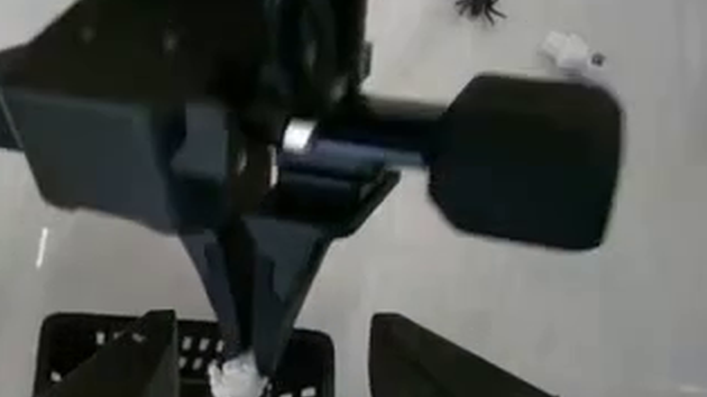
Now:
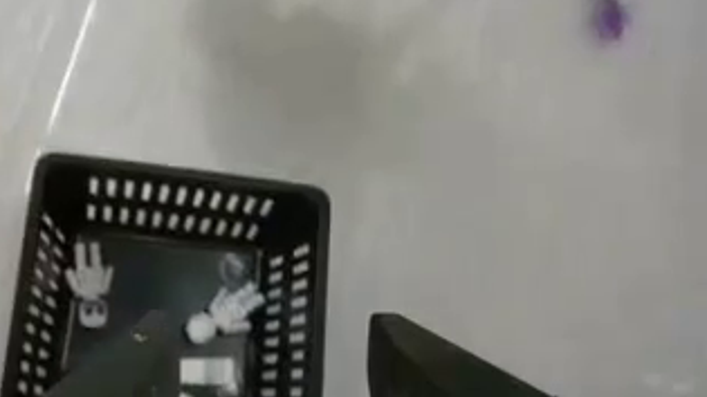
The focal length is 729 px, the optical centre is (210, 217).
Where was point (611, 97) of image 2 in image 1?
hidden
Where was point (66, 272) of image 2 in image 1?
out of view
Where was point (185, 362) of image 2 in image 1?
out of view
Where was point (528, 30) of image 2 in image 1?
hidden
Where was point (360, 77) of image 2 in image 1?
hidden
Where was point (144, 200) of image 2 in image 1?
hidden
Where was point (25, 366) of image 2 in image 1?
out of view
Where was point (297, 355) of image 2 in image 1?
out of view
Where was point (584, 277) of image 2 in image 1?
[586, 357]
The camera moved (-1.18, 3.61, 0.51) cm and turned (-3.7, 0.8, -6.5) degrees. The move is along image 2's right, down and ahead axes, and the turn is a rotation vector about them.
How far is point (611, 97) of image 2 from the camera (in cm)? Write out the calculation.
Match in image 1: hidden, so can't triangulate
Depth by eye: about 37.7 cm
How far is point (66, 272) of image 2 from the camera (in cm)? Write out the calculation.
Match in image 1: out of view, so can't triangulate
Depth by eye: about 29.9 cm
